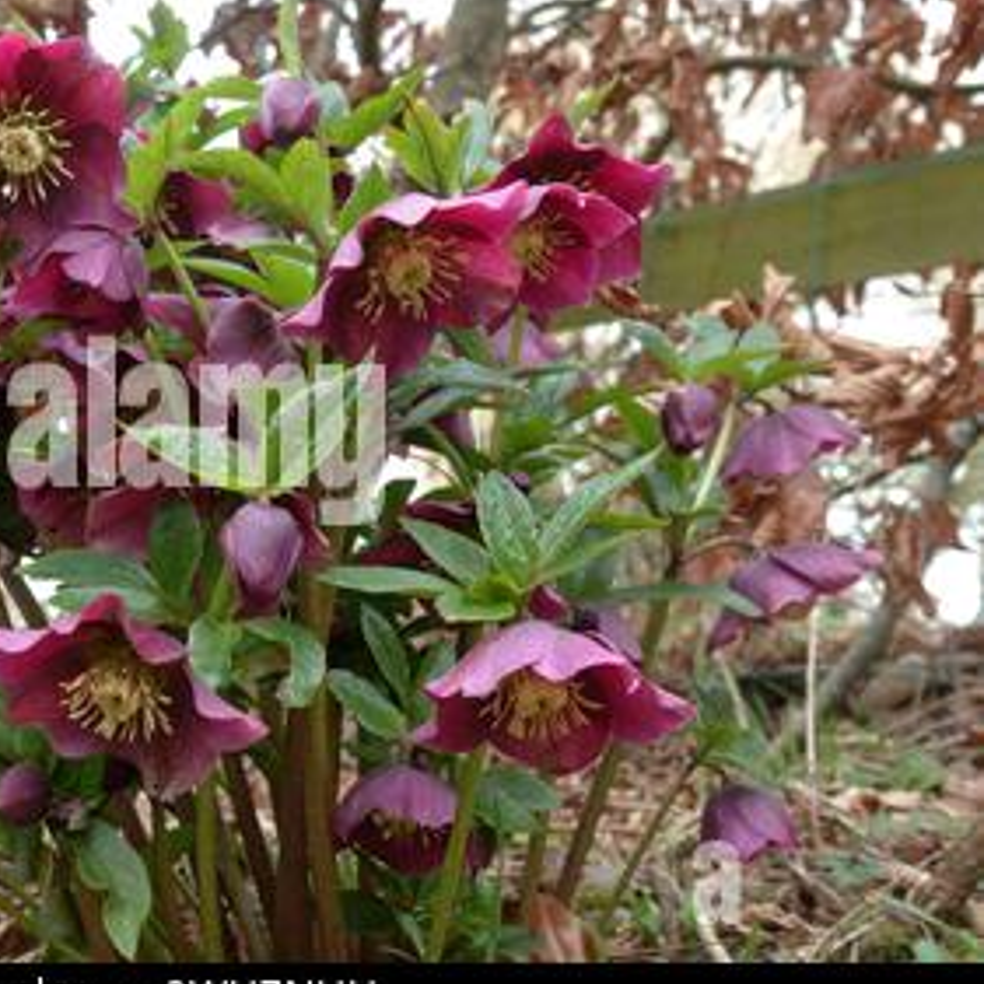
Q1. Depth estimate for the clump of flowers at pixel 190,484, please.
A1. Close to 608 mm.

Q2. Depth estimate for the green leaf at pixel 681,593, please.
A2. Close to 661 mm.

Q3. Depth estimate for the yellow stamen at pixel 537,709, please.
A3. Close to 604 mm.

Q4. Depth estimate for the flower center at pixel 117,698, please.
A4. Close to 584 mm.

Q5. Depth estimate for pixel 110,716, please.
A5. Close to 585 mm.

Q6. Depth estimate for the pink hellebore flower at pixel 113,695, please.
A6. Close to 584 mm.

